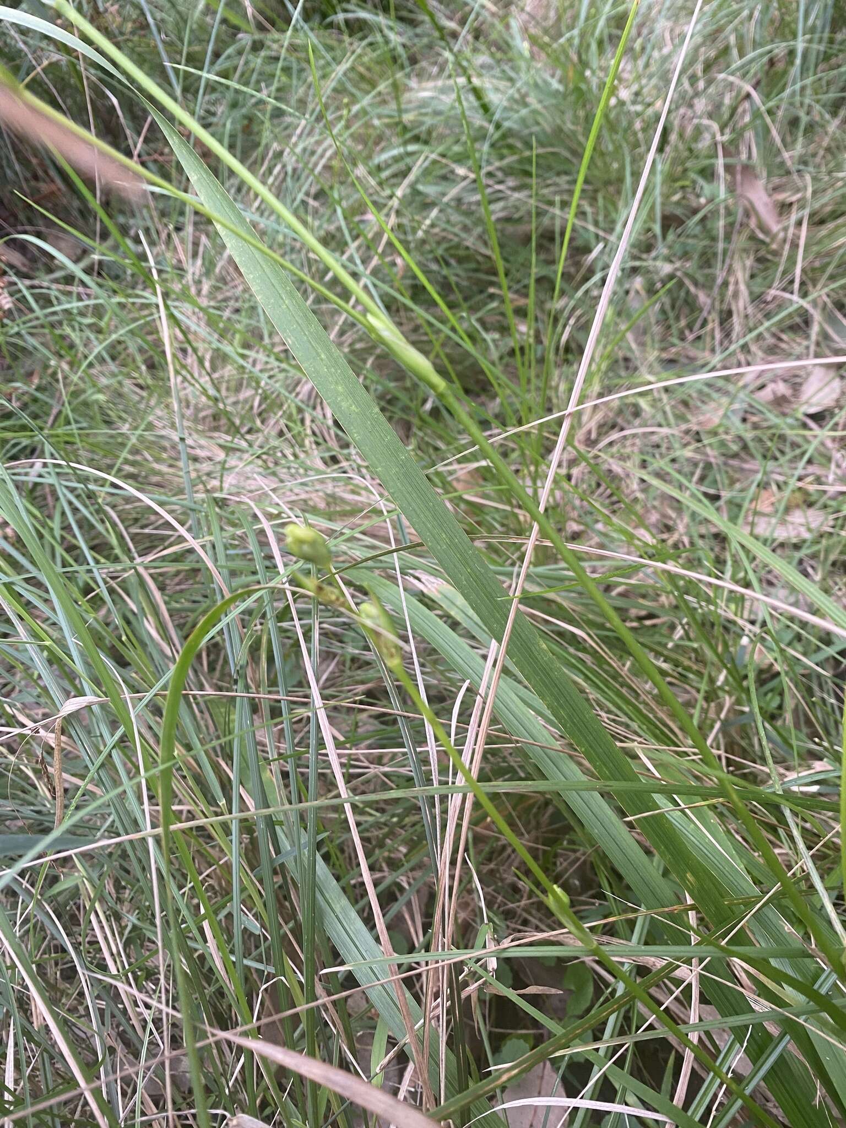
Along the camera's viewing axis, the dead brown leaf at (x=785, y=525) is 55.4 centimeters out.
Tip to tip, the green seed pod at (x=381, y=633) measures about 1.8 centimeters.
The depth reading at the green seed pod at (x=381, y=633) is 21.5 centimeters.
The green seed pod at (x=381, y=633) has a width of 0.6 centimeters.
